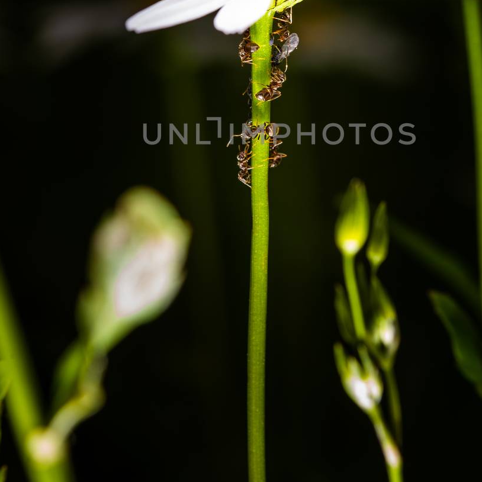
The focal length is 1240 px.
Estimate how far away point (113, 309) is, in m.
0.110
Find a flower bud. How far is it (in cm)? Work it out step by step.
Position in the image: (132, 267)
Opposite edges: (98, 351), (161, 197)
Size in the image = √((161 − 98)² + (351 − 197)²) = 166 px
Physical size ≈ 1.5 cm
Depth = focal length × physical size / size in the image = 1240 × 1.5 / 166 = 11.2 cm
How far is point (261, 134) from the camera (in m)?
0.131
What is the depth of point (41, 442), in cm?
11.5
